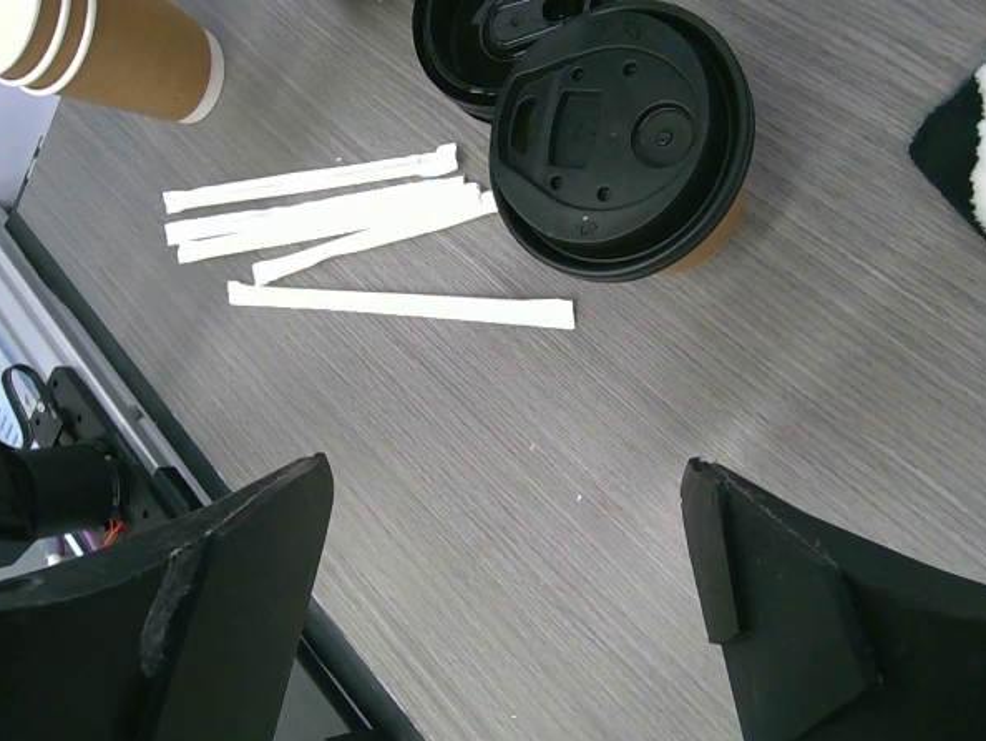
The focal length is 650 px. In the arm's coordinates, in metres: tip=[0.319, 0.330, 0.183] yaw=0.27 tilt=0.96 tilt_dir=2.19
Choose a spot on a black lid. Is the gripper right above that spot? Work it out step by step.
Black lid: at (470, 42)
Going straight down, the gripper lands at: (673, 441)
Offset right in the picture ≈ -0.085 m
Offset up in the picture ≈ 0.184 m
Picture right, in the arm's axes = (cos(yaw), sin(yaw)) = (cos(0.27), sin(0.27)) = (0.964, 0.267)
Picture up, in the arm's axes = (-sin(yaw), cos(yaw)) = (-0.267, 0.964)
Move = offset right × picture right + offset up × picture up = -0.085 × (0.964, 0.267) + 0.184 × (-0.267, 0.964) = (-0.131, 0.155) m
Target = tip + move = (0.319, 0.330) + (-0.131, 0.155) = (0.188, 0.485) m
Length of the move = √((-0.131)² + 0.155²) = 0.203 m
Lined up (within 0.02 m)? 0.203 ≥ 0.02, so no
